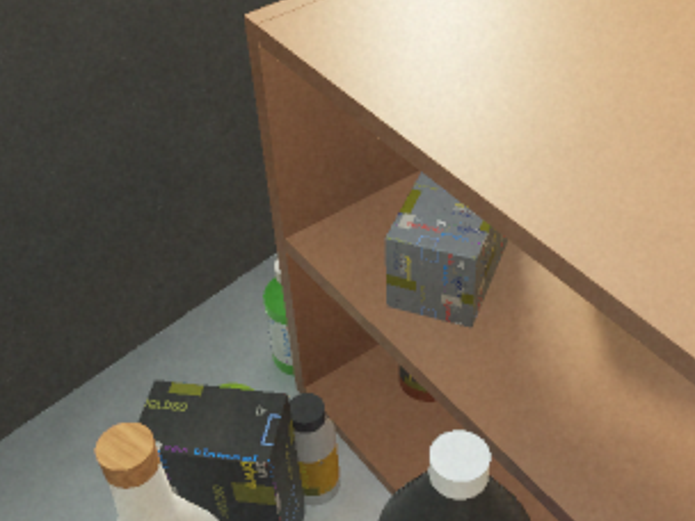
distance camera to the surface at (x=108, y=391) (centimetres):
91.1
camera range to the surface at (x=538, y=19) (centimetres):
61.4
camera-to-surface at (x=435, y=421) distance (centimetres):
84.8
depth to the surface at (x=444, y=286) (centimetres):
65.8
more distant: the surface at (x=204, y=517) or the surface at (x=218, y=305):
surface at (x=218, y=305)
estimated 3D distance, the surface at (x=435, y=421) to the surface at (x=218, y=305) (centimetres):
27.0
